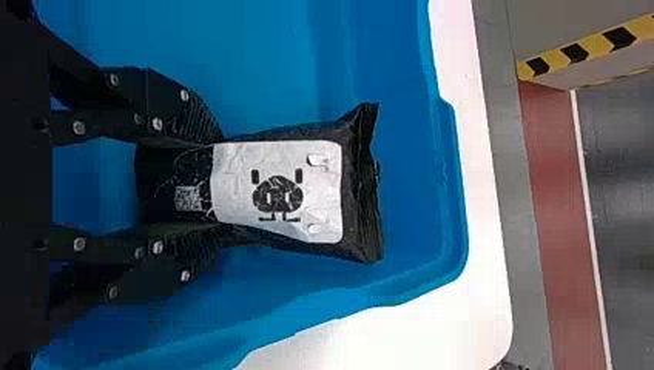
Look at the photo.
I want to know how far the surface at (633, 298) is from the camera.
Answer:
8.6 feet
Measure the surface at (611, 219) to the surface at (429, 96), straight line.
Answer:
10.3 feet
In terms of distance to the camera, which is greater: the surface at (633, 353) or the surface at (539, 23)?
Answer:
the surface at (633, 353)
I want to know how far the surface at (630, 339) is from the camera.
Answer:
8.2 feet
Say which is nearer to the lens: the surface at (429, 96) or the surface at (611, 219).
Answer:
the surface at (429, 96)
